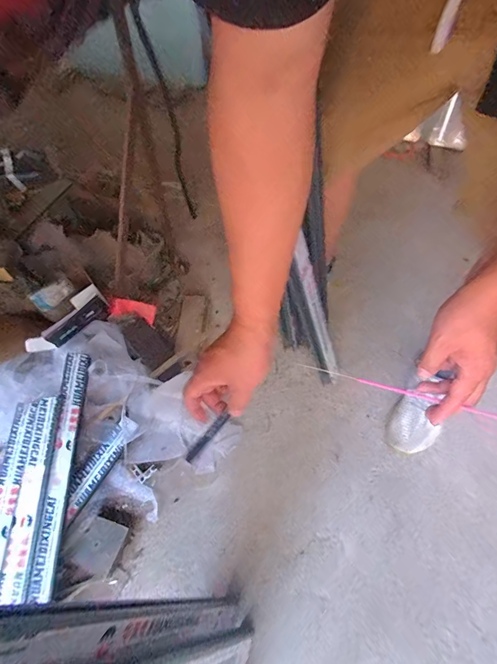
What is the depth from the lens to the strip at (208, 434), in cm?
46.3
